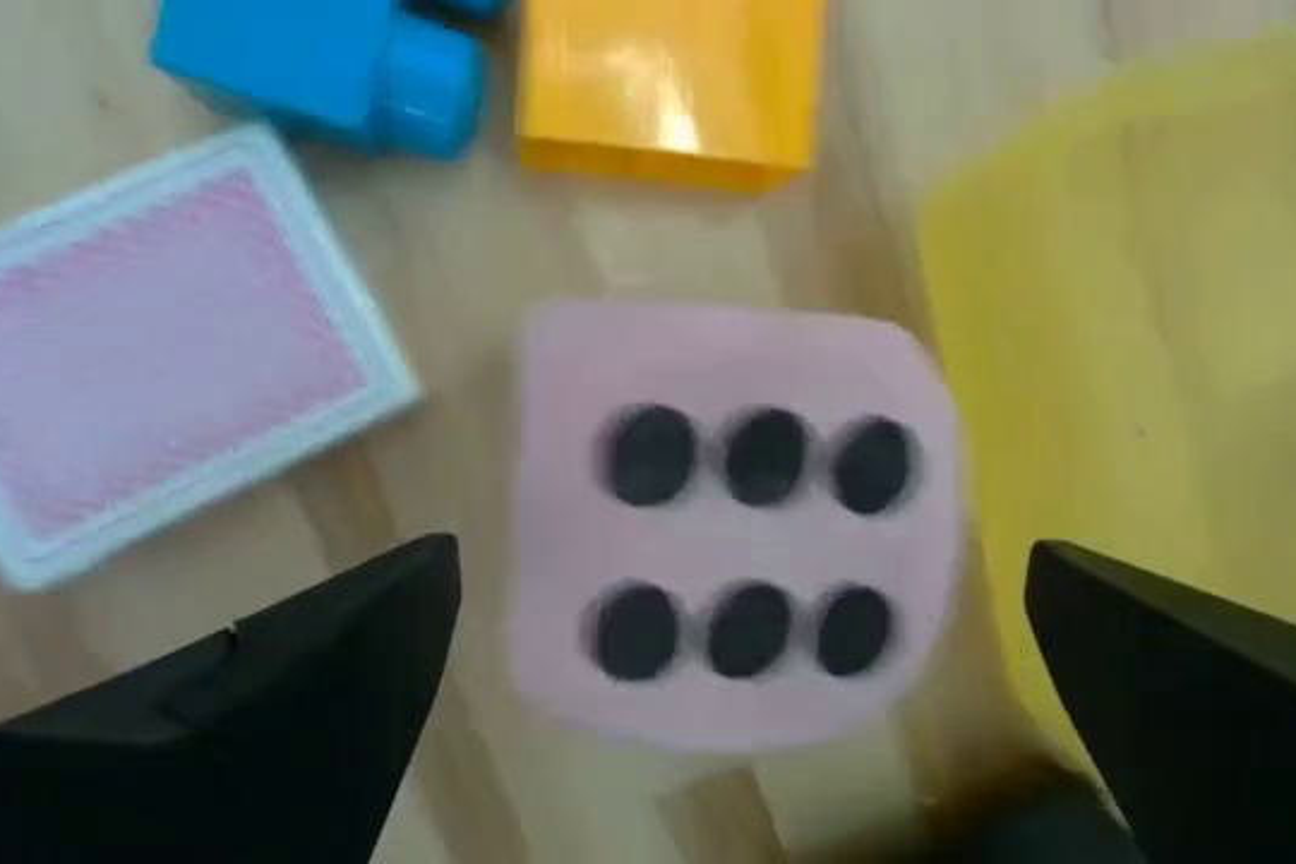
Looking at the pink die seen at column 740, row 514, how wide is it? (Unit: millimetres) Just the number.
78
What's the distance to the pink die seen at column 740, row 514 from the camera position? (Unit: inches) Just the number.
5.1
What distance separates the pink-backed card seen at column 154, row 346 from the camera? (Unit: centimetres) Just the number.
16.0
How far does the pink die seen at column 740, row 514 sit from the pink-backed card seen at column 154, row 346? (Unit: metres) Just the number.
0.126
